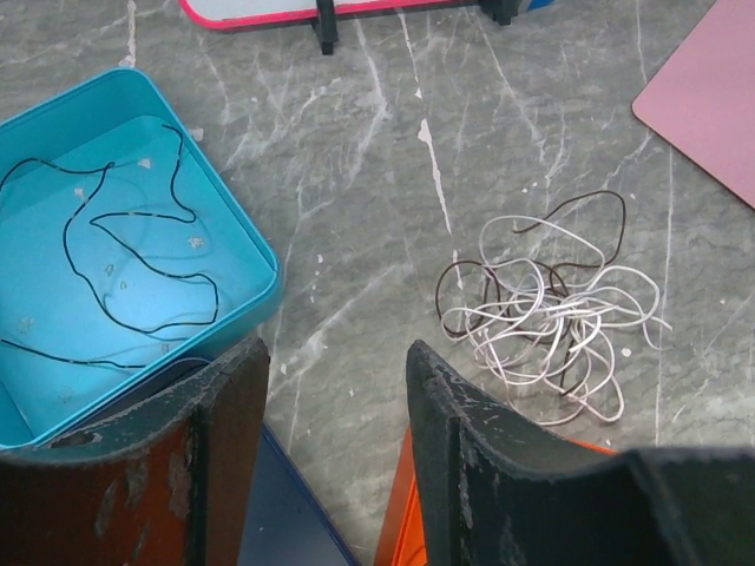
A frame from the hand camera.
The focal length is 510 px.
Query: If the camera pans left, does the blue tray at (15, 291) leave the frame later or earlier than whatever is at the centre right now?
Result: later
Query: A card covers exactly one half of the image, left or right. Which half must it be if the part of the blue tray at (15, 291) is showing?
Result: right
